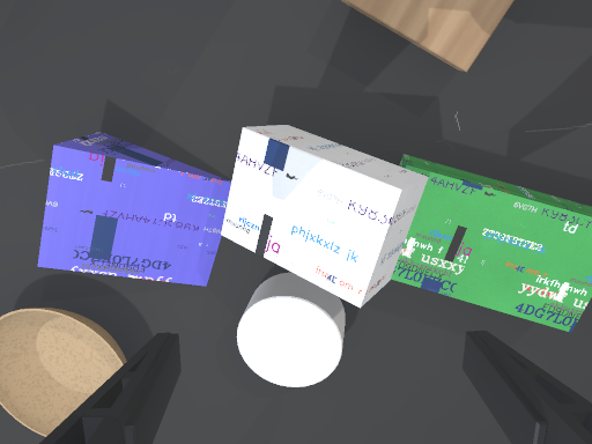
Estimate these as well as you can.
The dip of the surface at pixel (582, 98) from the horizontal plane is 0 deg.
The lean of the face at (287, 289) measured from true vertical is 0 deg.
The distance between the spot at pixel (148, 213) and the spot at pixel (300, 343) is 10.0 cm.
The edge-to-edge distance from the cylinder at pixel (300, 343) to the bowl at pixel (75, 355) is 7.0 cm.
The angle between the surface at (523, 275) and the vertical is 90 deg.
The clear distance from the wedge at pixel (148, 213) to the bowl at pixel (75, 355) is 3.3 cm.
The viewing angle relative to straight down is 22 deg.
